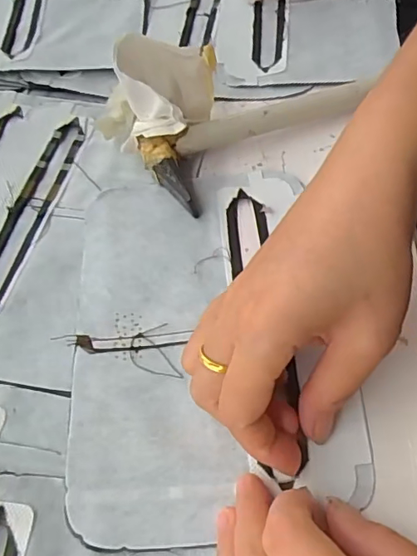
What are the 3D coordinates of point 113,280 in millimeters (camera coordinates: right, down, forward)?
(-51, 2, 279)

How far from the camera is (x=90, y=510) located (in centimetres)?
21.5

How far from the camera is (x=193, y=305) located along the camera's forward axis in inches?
10.48

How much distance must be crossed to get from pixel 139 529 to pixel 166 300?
108mm

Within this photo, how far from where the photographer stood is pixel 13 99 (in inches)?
14.44

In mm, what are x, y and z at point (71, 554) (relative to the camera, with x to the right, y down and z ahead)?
(-55, 111, 207)

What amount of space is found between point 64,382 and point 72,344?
0.019m

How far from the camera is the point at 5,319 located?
0.272m

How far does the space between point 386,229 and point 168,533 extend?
0.486ft

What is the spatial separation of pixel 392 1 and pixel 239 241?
0.794 feet

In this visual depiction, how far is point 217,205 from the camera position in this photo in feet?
0.991

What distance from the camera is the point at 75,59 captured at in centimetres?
37.7

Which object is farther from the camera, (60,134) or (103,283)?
(60,134)

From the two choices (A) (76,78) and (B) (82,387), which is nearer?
(B) (82,387)

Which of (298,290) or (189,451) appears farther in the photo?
(189,451)

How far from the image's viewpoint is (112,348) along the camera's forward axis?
25.7cm

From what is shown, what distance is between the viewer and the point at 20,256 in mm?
296

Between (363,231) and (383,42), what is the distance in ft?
0.783

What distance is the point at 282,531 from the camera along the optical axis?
6.59 inches

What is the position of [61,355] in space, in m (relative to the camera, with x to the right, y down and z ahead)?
(-0.073, 0.039, 0.258)

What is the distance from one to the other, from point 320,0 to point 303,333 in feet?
1.047

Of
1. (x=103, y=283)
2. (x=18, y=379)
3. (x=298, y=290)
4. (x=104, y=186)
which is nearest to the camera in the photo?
(x=298, y=290)

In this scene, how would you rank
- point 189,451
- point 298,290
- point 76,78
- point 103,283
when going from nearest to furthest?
1. point 298,290
2. point 189,451
3. point 103,283
4. point 76,78
